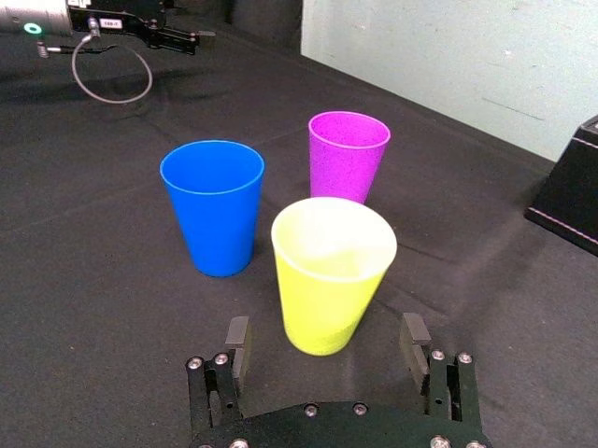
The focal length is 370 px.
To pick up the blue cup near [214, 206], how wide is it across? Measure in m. That'd be about 0.054 m.
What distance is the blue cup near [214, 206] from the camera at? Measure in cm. Estimated at 21.5 cm.
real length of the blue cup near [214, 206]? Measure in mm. It comes to about 96 mm.
